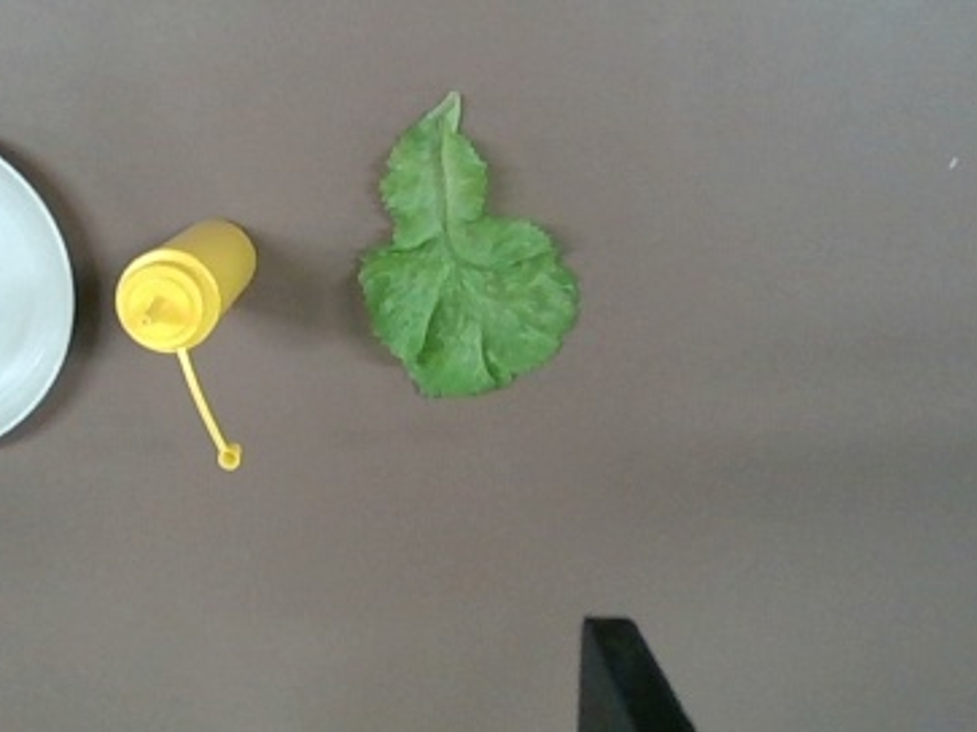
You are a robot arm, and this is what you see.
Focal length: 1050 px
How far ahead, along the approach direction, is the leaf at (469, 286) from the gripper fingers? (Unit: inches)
Estimated 16.7 inches.
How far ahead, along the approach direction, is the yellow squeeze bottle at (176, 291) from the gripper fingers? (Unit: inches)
Estimated 11.6 inches.
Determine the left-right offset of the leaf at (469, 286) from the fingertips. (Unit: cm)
Maybe 8.0 centimetres right.
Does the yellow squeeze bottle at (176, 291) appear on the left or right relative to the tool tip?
I'd say left.
